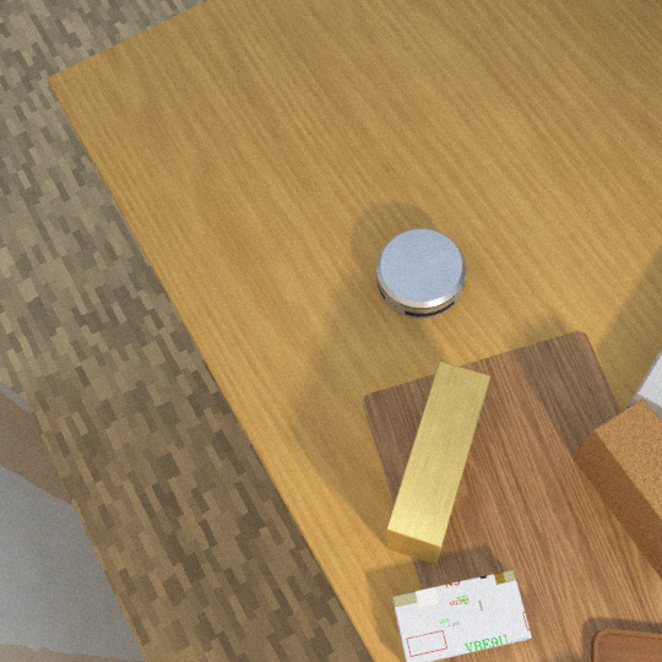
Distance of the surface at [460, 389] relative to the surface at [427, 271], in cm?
approximately 15.4 centimetres
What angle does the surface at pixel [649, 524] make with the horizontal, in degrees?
approximately 90°
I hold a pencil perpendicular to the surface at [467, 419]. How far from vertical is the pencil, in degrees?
approximately 0°
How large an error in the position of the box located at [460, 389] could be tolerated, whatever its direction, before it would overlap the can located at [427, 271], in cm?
approximately 7.8 centimetres
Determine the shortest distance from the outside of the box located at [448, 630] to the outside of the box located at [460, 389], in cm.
approximately 2.0 centimetres
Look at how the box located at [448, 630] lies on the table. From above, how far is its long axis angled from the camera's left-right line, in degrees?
approximately 11°
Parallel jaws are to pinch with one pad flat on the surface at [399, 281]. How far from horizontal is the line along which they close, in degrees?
approximately 90°
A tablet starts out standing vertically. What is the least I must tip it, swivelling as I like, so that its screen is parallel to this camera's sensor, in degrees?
approximately 67°
